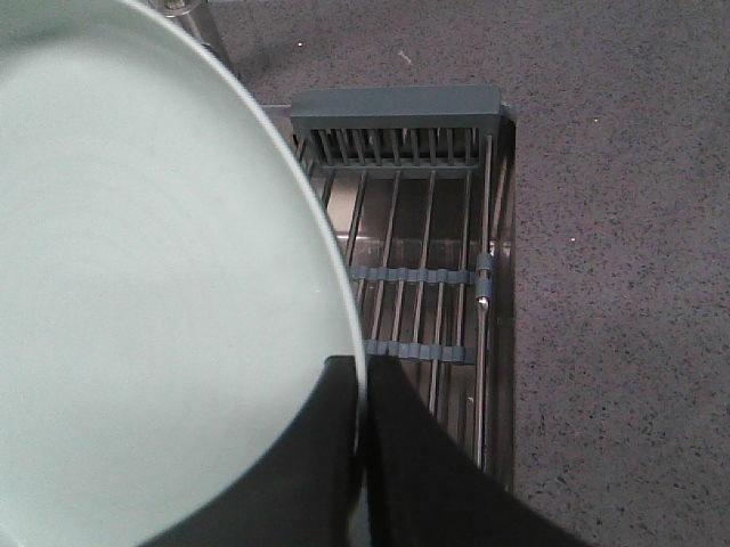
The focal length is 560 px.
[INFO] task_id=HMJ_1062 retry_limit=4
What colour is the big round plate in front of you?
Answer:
The plate is a pale, slightly greenish white.
Please report the distance between the lens and the spot at column 229, row 86.
Answer:
approx. 12.7 centimetres
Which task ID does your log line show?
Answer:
The task ID in the log line is HMJ_1062.
Estimate the distance between the camera and the drying rack seen at column 424, row 234.
Answer:
approx. 50.8 centimetres
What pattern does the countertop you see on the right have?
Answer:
Fine speckles
Give the depth of the spot at column 640, row 500 relative to the camera.
Answer:
approx. 29.1 centimetres
How far does the spot at column 358, row 356 lie from the point of view of this shot?
Answer:
approx. 11.2 centimetres
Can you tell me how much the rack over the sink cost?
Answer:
Can't tell its price from the photo
